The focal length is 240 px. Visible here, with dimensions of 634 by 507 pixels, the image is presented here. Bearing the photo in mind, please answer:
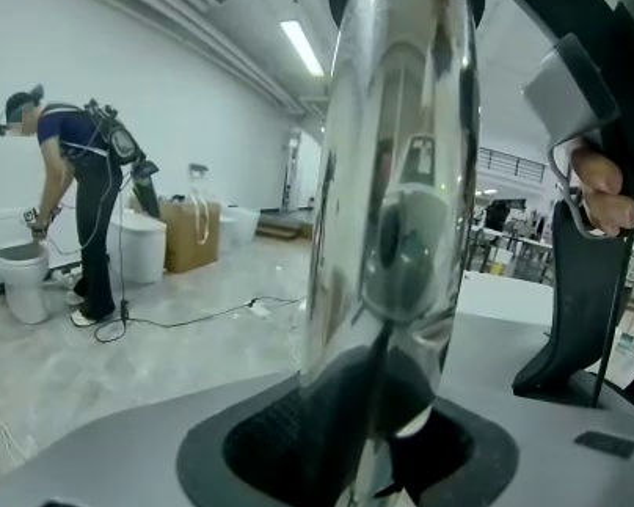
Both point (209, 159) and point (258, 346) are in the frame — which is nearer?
point (258, 346)

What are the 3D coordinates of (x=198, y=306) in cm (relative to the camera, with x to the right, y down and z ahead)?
(-85.0, 37.7, 161.0)

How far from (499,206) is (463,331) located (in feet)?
12.840

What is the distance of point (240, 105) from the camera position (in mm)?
3295

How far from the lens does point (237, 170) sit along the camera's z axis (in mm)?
3649

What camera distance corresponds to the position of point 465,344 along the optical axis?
75.5 cm

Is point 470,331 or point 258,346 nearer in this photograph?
point 470,331

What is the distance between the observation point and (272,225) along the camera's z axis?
402.0 centimetres

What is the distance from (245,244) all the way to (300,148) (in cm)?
231.2

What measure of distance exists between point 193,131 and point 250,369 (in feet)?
9.431

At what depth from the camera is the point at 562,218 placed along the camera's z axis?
43.3 cm

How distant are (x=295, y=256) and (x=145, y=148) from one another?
7.085 ft

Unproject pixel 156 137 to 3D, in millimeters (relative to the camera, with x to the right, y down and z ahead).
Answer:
(-1751, -1236, 2194)

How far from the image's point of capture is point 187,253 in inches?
83.56

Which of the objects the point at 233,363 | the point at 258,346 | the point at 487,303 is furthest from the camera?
the point at 258,346

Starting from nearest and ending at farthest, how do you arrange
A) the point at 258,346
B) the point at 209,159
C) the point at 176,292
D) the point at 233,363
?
the point at 233,363 → the point at 258,346 → the point at 176,292 → the point at 209,159

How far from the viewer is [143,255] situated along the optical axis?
5.611ft

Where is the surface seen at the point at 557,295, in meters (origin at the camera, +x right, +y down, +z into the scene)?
(0.644, 0.116, 0.451)

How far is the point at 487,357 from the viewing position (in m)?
0.728

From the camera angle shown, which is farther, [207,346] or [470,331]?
[207,346]

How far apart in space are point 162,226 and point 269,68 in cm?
299.3

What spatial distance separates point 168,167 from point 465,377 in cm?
322.3

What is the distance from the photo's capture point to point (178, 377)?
3.199 ft
